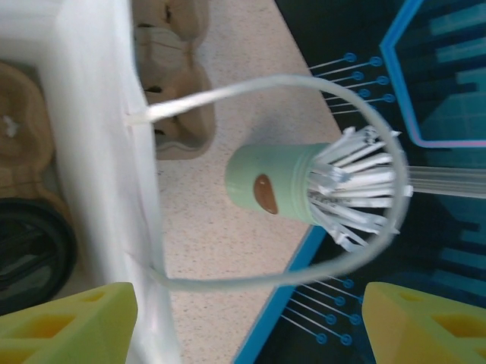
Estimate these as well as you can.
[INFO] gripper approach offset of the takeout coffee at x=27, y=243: 0.112 metres
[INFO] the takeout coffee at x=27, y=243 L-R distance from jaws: left by 0.167 metres
